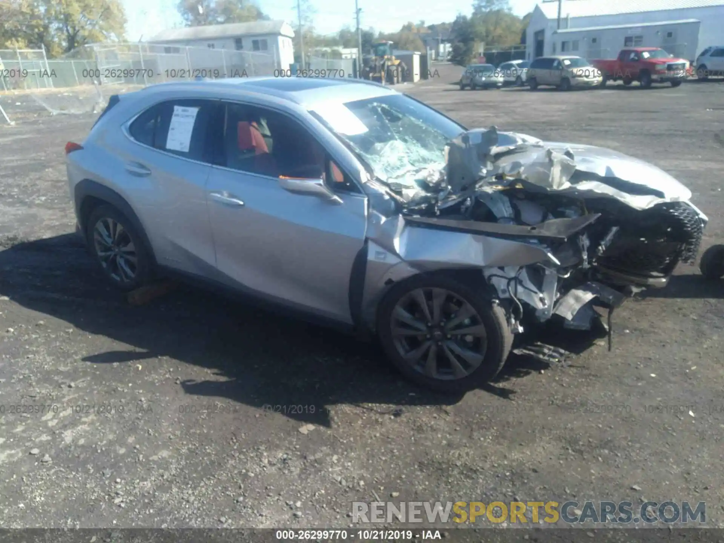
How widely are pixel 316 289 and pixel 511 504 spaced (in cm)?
183

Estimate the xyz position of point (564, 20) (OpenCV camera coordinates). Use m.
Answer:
(16.99, -21.03, 53.28)

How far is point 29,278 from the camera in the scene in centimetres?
607

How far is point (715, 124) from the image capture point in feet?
50.6

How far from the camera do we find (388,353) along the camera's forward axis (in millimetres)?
4035

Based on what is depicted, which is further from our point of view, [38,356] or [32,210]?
[32,210]

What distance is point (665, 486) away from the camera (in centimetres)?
308

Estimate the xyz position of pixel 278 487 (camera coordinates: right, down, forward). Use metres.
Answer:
(-0.42, 1.08, 3.18)

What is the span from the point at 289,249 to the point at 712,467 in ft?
8.86

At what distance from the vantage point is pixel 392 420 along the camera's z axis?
3699 millimetres

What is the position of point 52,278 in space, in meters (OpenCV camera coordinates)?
(-2.92, 0.07, 6.02)

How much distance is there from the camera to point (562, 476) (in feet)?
10.5

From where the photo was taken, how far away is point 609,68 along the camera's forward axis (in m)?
32.7

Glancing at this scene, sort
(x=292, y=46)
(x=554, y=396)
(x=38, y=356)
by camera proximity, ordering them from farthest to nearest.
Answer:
(x=292, y=46), (x=38, y=356), (x=554, y=396)

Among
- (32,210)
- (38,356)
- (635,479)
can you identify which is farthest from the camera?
(32,210)

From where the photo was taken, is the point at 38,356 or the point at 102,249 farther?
the point at 102,249

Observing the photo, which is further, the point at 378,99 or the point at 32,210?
the point at 32,210

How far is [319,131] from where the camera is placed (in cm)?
416

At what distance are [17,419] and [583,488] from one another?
325cm

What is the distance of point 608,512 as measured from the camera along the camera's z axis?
2.95 m

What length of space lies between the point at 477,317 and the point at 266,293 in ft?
5.09

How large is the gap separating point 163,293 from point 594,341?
11.5 ft

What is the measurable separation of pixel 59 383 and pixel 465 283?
8.98 ft
